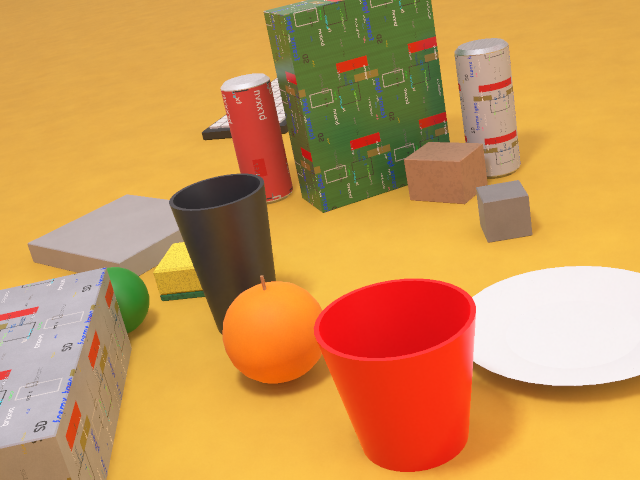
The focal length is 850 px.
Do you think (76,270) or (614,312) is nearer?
(614,312)

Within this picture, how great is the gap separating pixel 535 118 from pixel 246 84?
14.53 inches

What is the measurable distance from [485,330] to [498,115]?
0.322m

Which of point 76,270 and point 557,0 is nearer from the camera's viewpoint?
point 76,270

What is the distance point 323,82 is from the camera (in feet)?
2.729

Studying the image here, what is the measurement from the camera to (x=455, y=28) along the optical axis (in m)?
1.627

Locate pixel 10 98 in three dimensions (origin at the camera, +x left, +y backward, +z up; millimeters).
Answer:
(664, -1834, 304)

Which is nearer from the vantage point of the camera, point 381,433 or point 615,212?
point 381,433

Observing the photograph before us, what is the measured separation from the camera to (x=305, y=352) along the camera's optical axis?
56.7 cm

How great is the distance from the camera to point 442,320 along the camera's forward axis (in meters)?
0.511

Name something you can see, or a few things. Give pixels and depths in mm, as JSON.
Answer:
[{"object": "cup", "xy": [405, 391], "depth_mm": 450}]

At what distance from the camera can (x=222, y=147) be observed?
1.171 meters

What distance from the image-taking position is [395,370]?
44.2 centimetres

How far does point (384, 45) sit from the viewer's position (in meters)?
0.844

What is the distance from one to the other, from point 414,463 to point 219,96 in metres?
1.080

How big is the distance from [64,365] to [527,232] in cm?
40.4

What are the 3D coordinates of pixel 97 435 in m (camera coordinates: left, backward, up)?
(0.138, -0.530, -0.121)

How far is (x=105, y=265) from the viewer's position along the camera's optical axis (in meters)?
0.810
